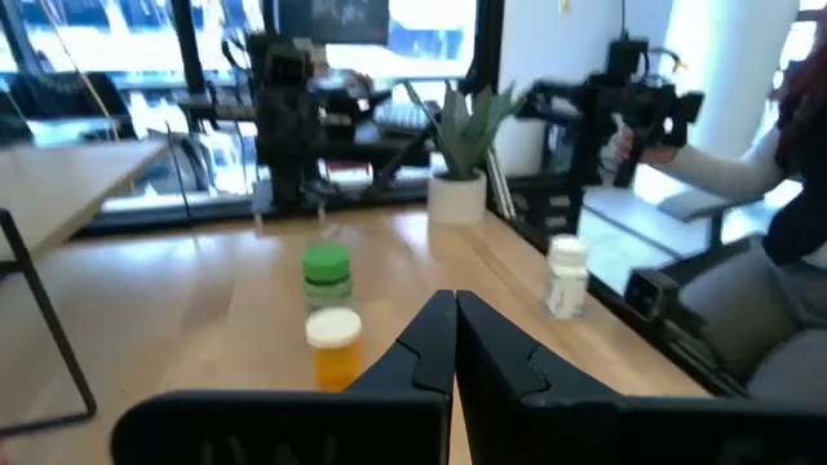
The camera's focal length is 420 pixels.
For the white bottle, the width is 1.6 in.
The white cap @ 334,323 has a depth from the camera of 13.9 in.
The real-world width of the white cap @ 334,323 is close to 1.8 in.
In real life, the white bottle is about 3.6 in long.
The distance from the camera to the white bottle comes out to 17.4 in.
